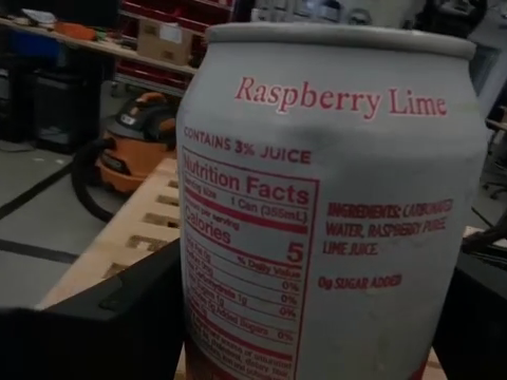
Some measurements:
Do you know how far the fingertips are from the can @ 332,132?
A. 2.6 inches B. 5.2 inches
A
